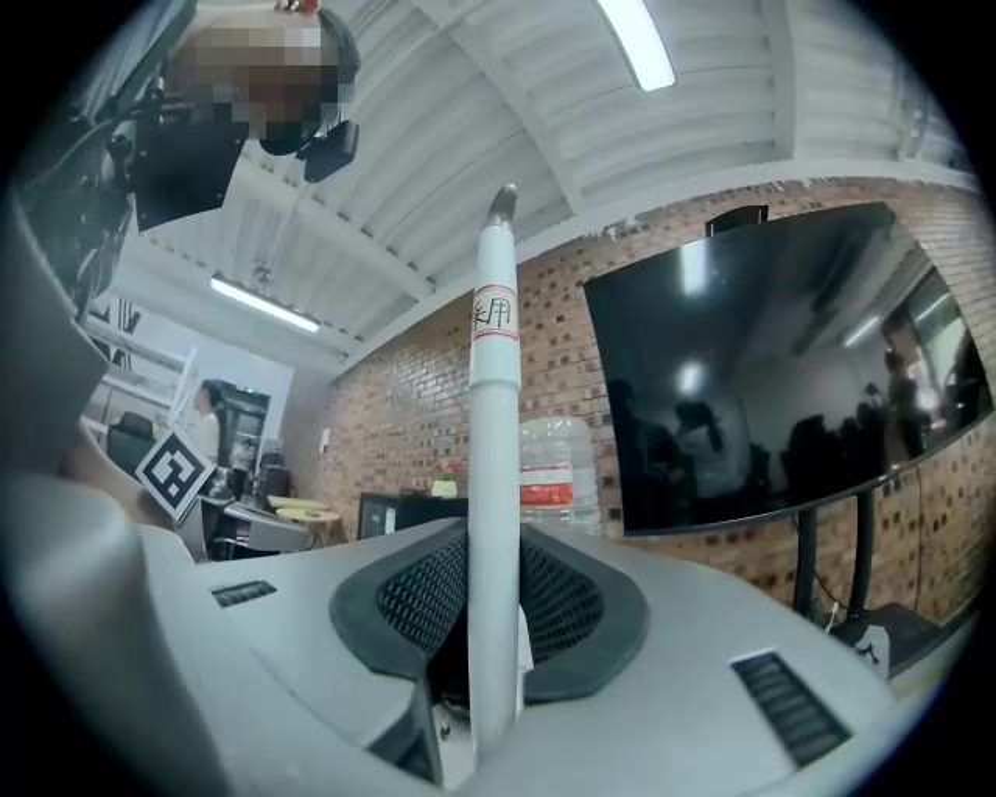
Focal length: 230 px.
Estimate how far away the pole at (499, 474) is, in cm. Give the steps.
Actual size ≈ 2.1 cm
Endpoints: (469, 474), (519, 474)
Size in pixels = 519 − 469 = 50 px
Distance = focal length × actual size / size in pixels = 230 × 2.1 / 50 = 9.7 cm
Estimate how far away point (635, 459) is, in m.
0.508
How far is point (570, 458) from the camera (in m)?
0.655
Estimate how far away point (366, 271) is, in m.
2.072
